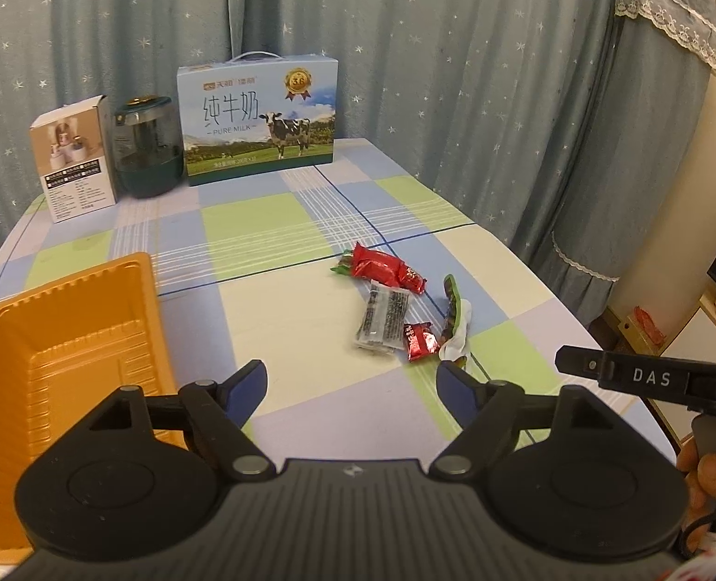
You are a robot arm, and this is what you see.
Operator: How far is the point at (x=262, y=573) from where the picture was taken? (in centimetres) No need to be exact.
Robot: 4 cm
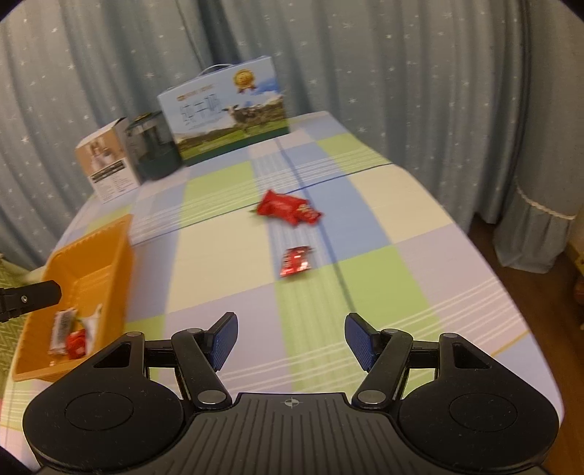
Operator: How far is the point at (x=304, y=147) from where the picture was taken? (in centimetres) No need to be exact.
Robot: 55 cm
